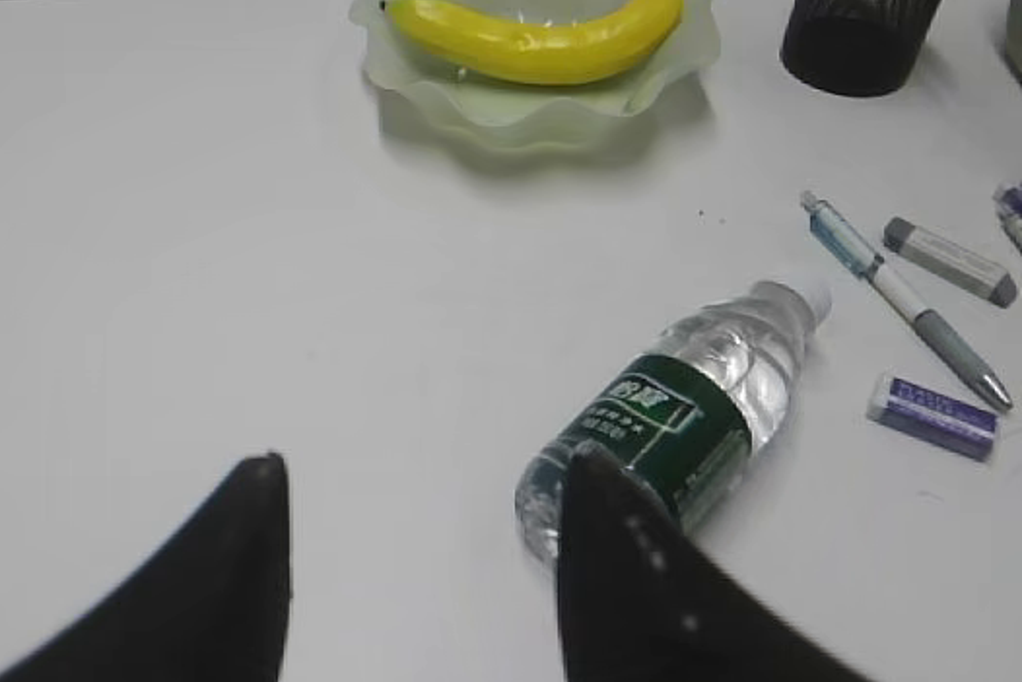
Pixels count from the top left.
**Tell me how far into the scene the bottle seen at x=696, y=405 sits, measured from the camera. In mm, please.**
355 millimetres

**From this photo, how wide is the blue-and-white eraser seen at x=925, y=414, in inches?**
0.8 inches

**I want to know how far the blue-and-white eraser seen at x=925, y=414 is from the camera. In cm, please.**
40.4 centimetres

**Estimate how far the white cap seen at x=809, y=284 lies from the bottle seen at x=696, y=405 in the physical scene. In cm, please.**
11.4 centimetres

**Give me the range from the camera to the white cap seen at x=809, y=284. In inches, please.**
17.0 inches

